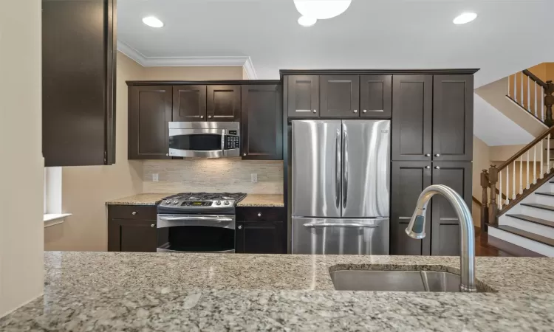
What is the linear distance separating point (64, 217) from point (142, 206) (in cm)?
68

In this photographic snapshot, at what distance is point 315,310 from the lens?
1.61ft

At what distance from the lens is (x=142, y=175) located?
11.7 feet

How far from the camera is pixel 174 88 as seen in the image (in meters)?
3.21

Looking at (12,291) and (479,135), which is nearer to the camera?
(12,291)

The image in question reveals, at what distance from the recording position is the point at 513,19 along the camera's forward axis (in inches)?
96.3

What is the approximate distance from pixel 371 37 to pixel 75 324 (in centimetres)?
319

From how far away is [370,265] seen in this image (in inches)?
40.5

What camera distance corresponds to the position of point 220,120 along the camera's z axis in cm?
320

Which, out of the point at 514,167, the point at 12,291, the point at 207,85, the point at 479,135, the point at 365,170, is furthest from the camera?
the point at 479,135

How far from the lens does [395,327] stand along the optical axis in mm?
450

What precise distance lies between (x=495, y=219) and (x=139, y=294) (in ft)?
18.9

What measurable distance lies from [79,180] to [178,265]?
215cm

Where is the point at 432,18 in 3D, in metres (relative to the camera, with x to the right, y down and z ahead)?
(1.41, -1.34, 2.44)

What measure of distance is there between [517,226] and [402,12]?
4.09m

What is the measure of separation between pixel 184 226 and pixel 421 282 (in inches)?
92.4

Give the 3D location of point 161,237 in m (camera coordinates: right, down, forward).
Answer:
(-1.22, 0.75, 2.84)

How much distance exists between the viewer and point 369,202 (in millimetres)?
2676

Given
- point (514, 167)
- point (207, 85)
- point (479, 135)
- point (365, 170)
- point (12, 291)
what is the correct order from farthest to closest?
point (479, 135) > point (514, 167) > point (207, 85) > point (365, 170) > point (12, 291)

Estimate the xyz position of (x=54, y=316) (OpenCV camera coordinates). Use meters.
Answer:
(-0.38, 0.26, 0.46)

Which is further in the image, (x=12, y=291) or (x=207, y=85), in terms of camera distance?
(x=207, y=85)

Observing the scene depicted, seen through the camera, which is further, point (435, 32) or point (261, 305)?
point (435, 32)

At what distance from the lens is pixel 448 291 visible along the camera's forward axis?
99 centimetres
